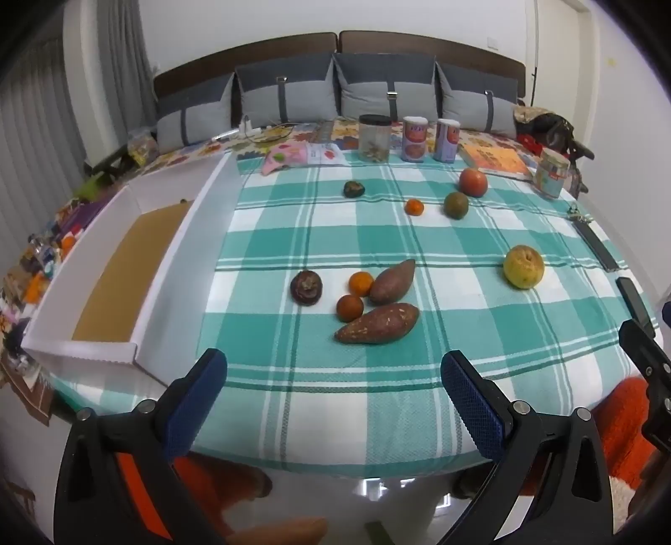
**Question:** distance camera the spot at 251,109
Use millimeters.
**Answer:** Somewhere near 1168 millimeters.

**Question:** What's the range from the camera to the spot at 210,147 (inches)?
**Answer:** 43.8 inches or so.

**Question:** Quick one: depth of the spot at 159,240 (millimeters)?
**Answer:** The depth is 439 millimeters.

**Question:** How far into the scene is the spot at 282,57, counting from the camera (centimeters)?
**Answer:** It's roughly 103.7 centimeters from the lens.

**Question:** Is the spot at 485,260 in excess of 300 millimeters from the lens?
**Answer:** Yes

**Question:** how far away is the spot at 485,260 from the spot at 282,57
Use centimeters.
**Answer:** Somewhere around 147.7 centimeters.

